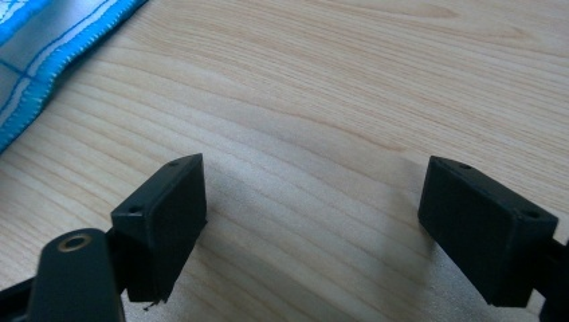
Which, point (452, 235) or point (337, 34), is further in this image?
point (337, 34)

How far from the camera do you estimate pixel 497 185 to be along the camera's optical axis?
2.81 inches

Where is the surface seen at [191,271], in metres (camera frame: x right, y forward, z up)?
(-0.030, 0.095, -0.036)

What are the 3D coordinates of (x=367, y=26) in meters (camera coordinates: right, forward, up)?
(0.043, 0.150, 0.070)

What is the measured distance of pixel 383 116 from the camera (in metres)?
0.123

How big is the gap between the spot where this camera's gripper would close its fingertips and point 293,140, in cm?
1.7

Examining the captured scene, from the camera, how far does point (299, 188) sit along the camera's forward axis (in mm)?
108

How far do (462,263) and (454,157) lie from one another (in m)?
0.053

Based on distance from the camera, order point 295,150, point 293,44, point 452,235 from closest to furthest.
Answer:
point 452,235, point 295,150, point 293,44

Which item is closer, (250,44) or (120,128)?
(120,128)

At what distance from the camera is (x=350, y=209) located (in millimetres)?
104

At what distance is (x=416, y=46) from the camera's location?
143mm

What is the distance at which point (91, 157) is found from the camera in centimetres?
11.5

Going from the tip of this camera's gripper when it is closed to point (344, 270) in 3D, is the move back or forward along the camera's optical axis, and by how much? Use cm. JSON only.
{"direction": "back", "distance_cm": 1.8}

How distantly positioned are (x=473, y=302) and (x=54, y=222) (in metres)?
0.142

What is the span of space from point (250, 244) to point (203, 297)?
2.1 centimetres

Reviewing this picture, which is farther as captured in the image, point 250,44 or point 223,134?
point 250,44

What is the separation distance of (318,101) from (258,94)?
1.05 inches

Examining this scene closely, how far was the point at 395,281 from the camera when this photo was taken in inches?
3.66

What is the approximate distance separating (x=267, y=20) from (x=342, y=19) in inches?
1.55

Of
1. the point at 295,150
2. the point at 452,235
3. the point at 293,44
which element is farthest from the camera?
the point at 293,44

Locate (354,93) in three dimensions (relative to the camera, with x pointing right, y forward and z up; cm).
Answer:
(3.1, 12.9, 3.0)

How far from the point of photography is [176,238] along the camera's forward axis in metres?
0.073

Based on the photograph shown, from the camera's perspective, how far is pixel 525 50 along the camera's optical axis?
0.142 metres

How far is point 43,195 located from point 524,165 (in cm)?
18.3

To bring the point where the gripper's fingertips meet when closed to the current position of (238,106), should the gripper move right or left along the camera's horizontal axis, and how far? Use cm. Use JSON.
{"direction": "left", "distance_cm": 2.9}

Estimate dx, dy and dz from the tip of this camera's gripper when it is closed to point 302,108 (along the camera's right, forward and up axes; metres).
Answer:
(-0.001, 0.013, 0.029)
